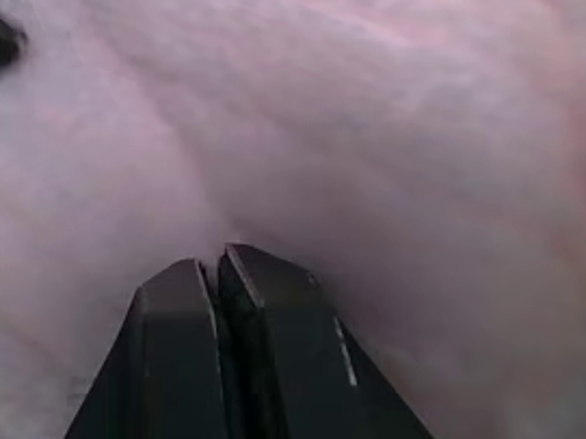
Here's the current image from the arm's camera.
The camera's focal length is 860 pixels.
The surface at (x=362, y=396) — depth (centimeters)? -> 6.7 cm
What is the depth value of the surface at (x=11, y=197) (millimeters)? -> 97 mm
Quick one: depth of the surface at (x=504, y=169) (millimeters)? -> 85 mm
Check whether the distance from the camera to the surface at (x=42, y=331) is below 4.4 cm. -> no
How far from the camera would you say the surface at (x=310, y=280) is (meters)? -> 0.076 m
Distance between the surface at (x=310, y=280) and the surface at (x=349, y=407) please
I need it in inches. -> 0.5 in
